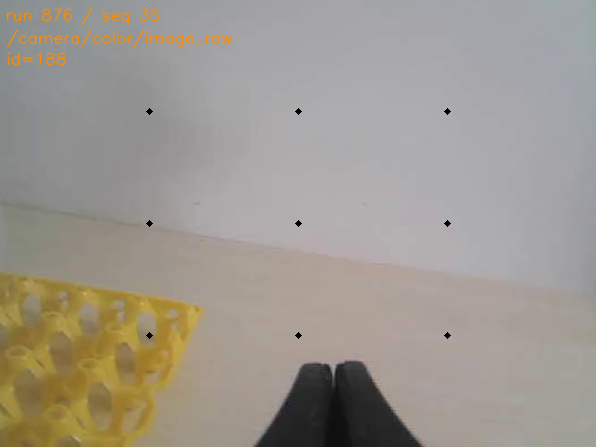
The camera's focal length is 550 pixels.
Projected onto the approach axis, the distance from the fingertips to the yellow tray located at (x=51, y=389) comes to 207 mm.
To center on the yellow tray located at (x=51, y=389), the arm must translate left.
